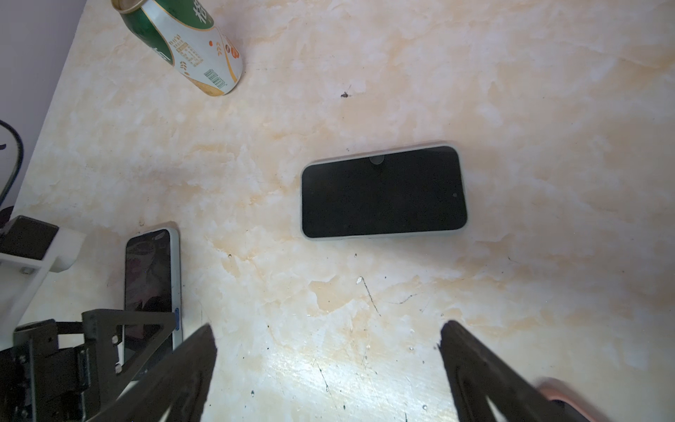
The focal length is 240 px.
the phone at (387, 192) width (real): 0.073 m
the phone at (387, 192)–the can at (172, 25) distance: 0.242 m
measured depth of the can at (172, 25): 0.214 m
